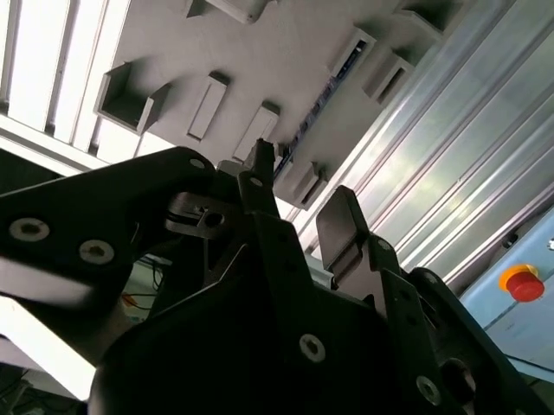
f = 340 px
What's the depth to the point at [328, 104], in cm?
Estimated at 28.2cm.
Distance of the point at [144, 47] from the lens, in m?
Roughly 0.263m.
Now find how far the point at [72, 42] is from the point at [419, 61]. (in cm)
That's roughly 27.4cm.
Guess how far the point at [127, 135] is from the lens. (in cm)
About 31.0cm.
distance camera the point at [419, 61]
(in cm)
Roughly 26.7cm.
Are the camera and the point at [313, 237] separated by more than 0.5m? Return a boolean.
false
